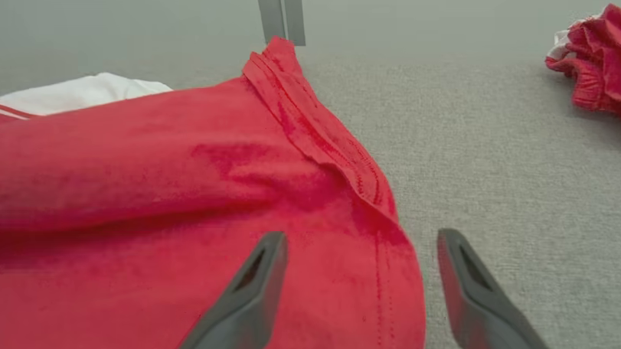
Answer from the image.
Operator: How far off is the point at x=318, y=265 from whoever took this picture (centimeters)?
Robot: 16.4
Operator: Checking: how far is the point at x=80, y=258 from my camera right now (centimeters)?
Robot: 19.0
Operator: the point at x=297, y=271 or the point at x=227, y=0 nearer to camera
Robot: point at x=297, y=271
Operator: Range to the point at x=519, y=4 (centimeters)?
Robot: 61.1
